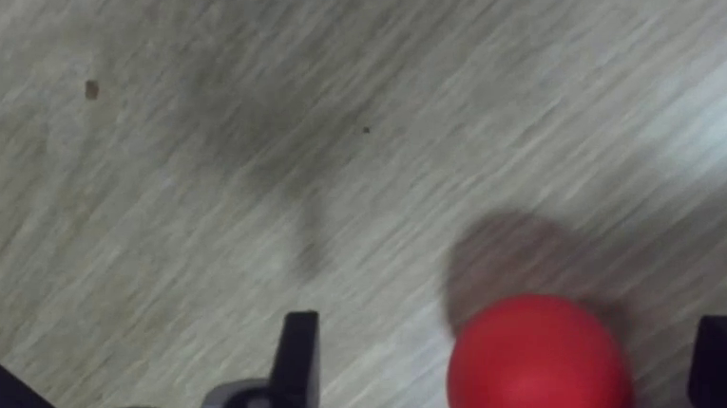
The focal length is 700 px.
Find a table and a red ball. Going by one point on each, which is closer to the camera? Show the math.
Table: at (181, 176), depth ≈ 16.7 cm
Red ball: at (542, 393), depth ≈ 13.6 cm
Compare the depths: 13.6 < 16.7
Answer: red ball
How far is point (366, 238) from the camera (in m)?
0.167
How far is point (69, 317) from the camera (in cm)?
18.5
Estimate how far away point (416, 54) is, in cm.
15.1
